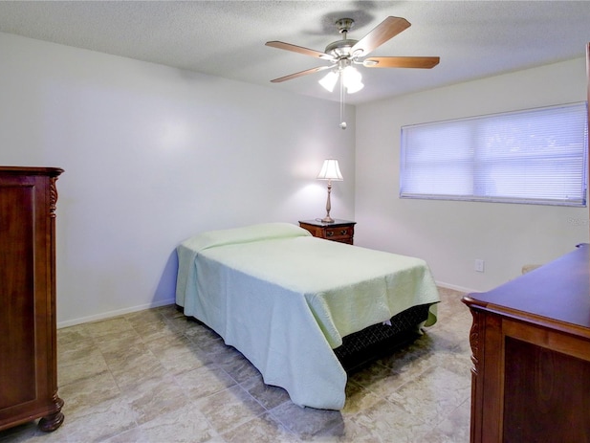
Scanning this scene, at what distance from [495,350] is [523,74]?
10.9 feet

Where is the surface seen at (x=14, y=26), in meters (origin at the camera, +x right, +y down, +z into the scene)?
(-1.91, -1.33, 2.34)

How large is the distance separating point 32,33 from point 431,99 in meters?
3.71

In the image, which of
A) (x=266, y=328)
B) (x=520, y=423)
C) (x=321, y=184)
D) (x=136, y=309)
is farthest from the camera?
(x=321, y=184)

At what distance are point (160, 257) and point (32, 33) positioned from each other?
1.95 metres

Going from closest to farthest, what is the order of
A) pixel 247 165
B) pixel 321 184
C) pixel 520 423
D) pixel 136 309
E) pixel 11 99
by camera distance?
pixel 520 423 → pixel 11 99 → pixel 136 309 → pixel 247 165 → pixel 321 184

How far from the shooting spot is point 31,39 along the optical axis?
99.3 inches

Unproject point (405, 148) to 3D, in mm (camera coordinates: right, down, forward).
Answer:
(1369, -897, 4193)

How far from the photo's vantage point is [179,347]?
245 cm

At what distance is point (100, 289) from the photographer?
2924mm

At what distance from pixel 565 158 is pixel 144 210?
3758 mm

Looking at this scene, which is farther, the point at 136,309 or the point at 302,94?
the point at 302,94

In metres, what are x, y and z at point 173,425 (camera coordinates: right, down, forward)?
(-0.59, 0.99, 1.66)

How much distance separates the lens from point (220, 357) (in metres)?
2.33

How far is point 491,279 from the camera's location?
3482 mm

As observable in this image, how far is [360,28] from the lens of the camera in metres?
2.31

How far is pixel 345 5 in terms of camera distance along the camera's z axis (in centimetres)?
201

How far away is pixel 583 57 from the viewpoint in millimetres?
2865

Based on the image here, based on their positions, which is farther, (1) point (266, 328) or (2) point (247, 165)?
(2) point (247, 165)

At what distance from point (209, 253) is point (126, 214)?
2.86 feet

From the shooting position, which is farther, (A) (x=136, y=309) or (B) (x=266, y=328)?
(A) (x=136, y=309)

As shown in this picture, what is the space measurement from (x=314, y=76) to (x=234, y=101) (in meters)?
0.86

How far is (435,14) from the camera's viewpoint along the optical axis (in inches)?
84.1
